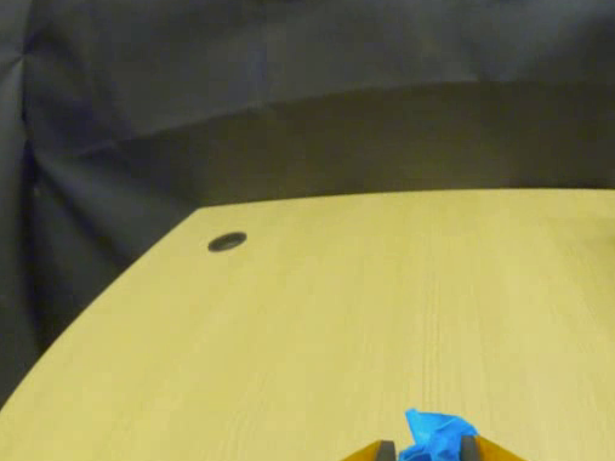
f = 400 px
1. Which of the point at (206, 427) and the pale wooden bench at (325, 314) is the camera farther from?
The pale wooden bench at (325, 314) lies farther out.
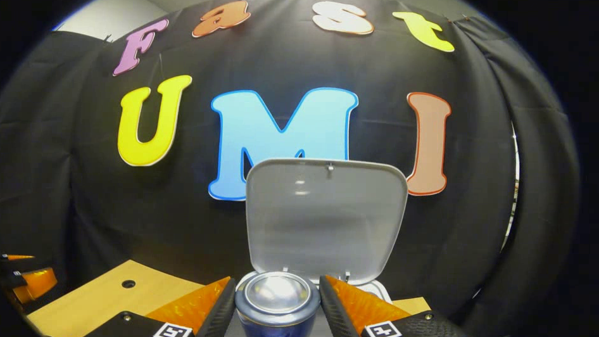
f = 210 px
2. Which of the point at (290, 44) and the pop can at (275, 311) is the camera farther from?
The point at (290, 44) lies farther out.
